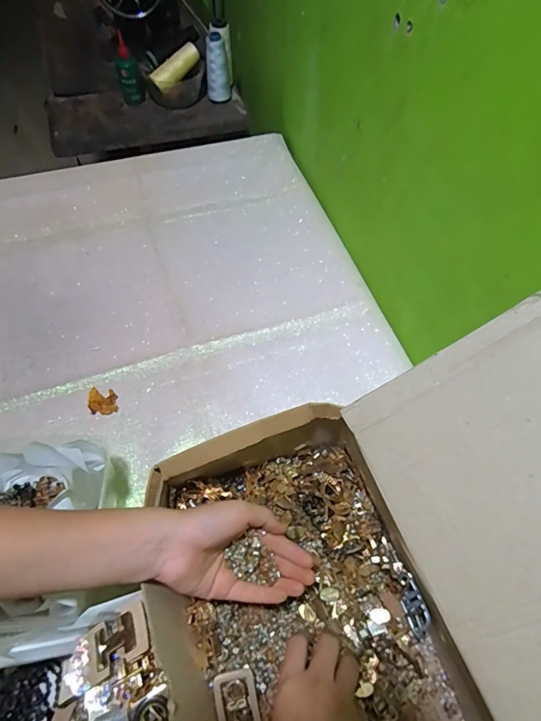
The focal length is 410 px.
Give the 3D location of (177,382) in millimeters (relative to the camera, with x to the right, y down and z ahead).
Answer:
(-120, 28, 528)

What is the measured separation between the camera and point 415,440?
35.1cm

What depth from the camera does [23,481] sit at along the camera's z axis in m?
0.44

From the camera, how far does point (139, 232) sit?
65.6cm

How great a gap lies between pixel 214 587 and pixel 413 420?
218mm

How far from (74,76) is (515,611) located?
109.7 centimetres

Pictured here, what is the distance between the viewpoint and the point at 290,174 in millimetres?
700

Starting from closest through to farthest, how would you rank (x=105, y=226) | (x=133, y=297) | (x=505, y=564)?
1. (x=505, y=564)
2. (x=133, y=297)
3. (x=105, y=226)

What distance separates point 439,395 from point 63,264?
22.12 inches

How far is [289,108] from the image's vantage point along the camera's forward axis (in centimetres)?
74.4

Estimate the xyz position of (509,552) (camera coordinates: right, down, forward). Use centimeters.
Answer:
(17.3, 13.8, 29.5)

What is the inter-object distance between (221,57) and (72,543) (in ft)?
2.77

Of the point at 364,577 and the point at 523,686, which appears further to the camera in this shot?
the point at 364,577

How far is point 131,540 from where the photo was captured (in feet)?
1.00

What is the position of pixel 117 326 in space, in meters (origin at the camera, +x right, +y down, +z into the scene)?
(-0.211, -0.047, 0.563)

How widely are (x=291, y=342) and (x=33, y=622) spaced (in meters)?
0.40

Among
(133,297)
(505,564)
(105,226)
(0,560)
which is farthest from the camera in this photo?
(105,226)

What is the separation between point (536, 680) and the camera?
27.0 centimetres

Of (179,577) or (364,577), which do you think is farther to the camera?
(364,577)

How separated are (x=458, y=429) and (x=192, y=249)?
474mm

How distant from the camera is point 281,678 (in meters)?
0.31

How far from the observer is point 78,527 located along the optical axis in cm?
29.8

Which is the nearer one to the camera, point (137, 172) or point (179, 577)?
point (179, 577)
